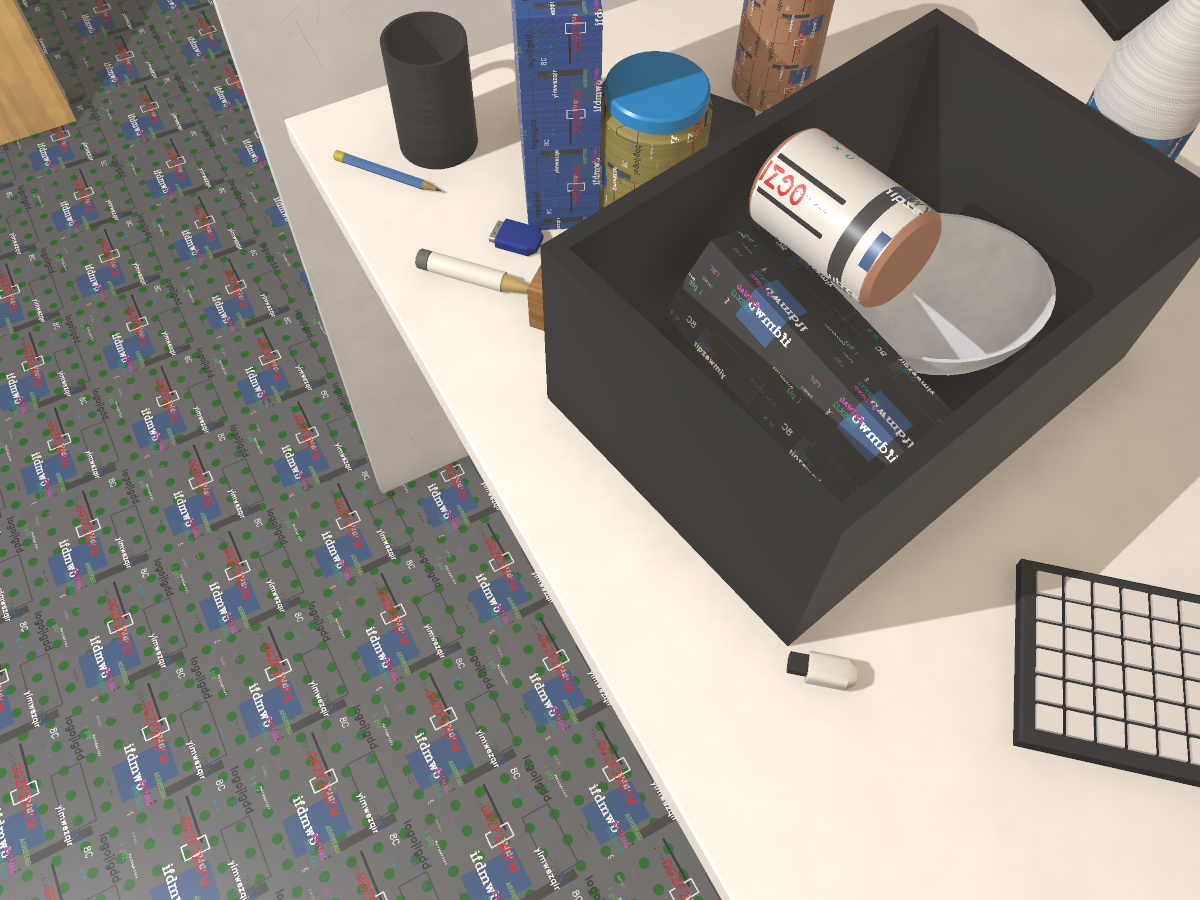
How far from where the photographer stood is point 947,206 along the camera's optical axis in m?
0.862

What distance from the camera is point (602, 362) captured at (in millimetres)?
671

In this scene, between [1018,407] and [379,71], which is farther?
[379,71]

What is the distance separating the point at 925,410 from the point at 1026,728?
0.211 meters

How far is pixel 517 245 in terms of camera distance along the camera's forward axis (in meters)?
0.859

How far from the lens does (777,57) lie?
905mm

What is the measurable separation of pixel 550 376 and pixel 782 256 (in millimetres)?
188

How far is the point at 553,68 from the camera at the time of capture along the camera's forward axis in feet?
2.431

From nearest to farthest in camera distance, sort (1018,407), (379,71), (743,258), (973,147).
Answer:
(1018,407) < (743,258) < (973,147) < (379,71)

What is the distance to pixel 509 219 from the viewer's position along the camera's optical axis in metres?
0.874

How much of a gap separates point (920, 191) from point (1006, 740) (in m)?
0.461

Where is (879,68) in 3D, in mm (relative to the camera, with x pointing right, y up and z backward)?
(205, 280, -755)

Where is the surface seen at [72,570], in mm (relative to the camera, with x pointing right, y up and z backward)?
(-862, -197, -1681)

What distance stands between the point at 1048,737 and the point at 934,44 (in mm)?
507

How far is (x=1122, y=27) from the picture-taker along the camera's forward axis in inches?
39.92

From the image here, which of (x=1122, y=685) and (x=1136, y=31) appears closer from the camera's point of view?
(x=1122, y=685)

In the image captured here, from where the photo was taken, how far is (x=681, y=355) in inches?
23.78

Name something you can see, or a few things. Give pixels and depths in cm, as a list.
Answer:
- pencil (383, 171): 90.4 cm
- box (802, 359): 67.5 cm
